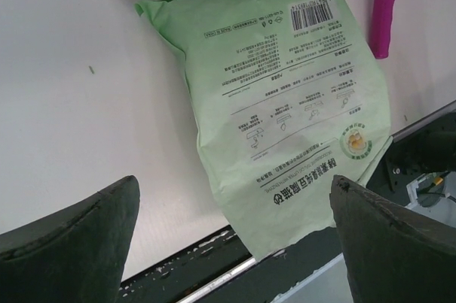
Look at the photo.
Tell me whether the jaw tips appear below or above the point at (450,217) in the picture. above
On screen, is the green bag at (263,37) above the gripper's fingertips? yes
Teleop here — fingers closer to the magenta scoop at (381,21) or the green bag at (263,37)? green bag
